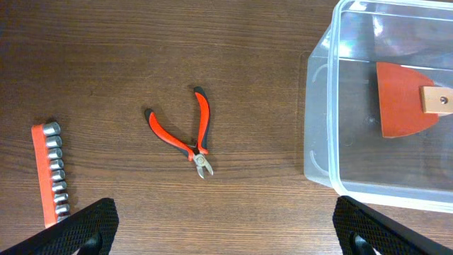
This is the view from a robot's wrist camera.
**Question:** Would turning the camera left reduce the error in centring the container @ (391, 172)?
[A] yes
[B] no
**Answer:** [B] no

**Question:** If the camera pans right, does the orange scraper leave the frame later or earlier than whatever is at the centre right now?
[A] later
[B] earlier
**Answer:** [A] later

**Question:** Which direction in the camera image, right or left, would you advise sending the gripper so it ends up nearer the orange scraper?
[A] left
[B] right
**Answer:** [B] right

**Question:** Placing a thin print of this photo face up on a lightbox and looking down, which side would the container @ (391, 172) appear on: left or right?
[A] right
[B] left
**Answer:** [A] right

